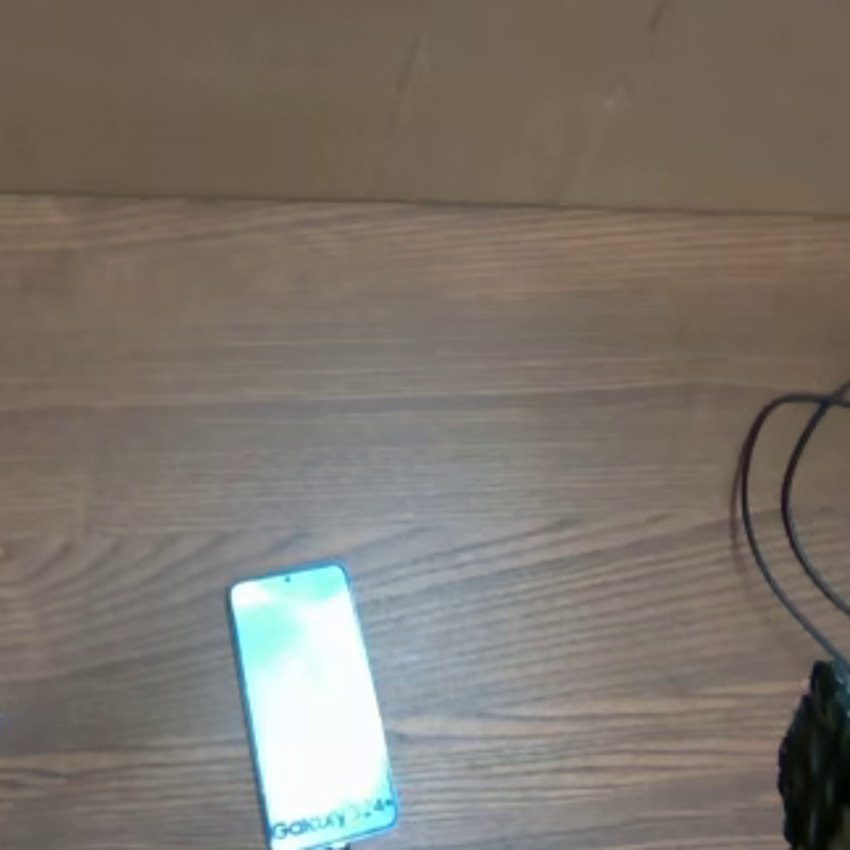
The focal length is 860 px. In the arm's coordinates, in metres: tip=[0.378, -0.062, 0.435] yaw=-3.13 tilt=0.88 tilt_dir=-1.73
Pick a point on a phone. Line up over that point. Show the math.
Phone: at (306, 685)
Spot straight below the gripper: (234, 772)
Error right in the picture ≈ 0.039 m
Error up in the picture ≈ 0.049 m
Picture right, in the arm's axes = (cos(yaw), sin(yaw)) = (cos(-3.13), sin(-3.13)) = (-1.000, -0.012)
Picture up, in the arm's axes = (-sin(yaw), cos(yaw)) = (0.012, -1.000)
Move = error right · picture right + error up · picture up = 0.039 · (-1.000, -0.012) + 0.049 · (0.012, -1.000) = (-0.038, -0.049) m
Goal = tip + move = (0.378, -0.062) + (-0.038, -0.049) = (0.340, -0.111) m
Distance to move = √((-0.038)² + (-0.049)²) = 0.062 m
Lined up already (within 0.02 m)? 0.062 ≥ 0.02, so no
